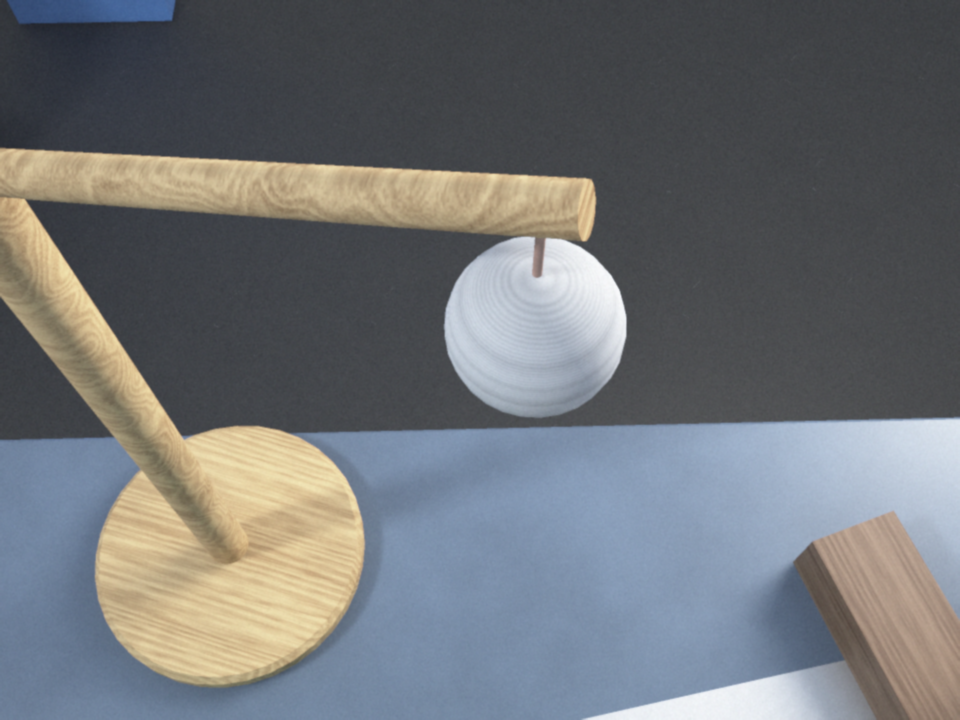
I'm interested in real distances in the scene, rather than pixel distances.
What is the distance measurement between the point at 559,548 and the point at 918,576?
0.17 metres

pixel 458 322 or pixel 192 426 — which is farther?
pixel 192 426

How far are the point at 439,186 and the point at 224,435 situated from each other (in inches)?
14.26

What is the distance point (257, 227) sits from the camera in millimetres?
1580

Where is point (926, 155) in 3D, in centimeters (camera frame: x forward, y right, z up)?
(165.0, 75.3, 34.5)

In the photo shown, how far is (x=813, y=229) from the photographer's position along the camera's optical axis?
1577 mm

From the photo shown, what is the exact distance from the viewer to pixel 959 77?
173.4 centimetres

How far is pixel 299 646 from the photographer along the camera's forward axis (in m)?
0.46

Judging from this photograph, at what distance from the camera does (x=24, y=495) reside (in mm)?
512

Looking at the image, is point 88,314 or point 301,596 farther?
point 301,596

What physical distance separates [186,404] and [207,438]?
3.152 feet

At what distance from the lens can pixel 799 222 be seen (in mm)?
1584

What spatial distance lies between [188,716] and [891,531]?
1.130 feet

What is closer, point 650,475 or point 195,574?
point 195,574

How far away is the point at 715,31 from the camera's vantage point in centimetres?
178.9

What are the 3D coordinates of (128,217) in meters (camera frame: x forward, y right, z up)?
(1.589, -0.571, 0.232)

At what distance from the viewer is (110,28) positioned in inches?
70.59
